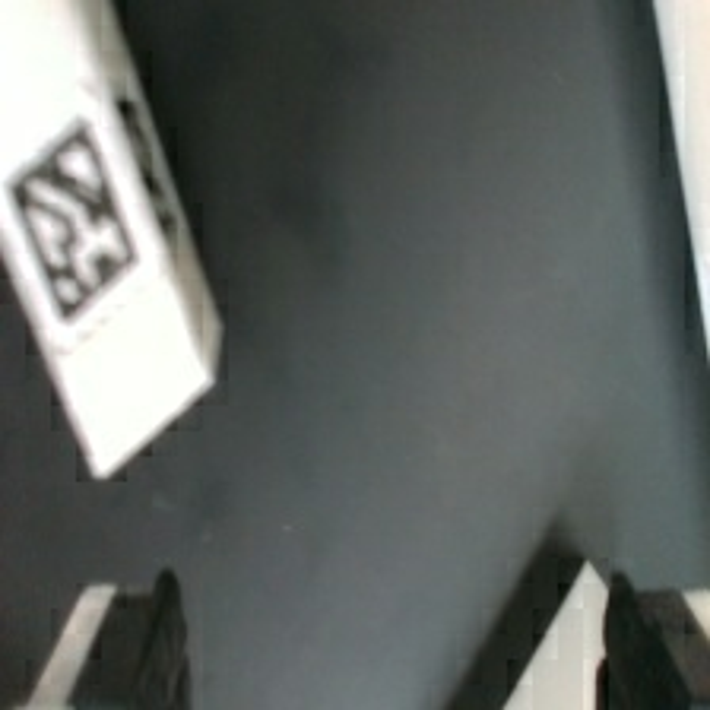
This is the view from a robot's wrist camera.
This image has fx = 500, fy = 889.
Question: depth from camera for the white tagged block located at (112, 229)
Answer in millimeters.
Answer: 114 mm

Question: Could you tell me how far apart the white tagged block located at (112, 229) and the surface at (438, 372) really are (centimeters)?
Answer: 9.7 cm

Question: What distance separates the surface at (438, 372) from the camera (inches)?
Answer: 6.4 in

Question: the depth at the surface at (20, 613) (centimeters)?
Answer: 14.9 cm

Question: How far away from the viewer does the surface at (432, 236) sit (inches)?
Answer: 6.1 in

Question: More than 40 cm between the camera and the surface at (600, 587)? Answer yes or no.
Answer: no

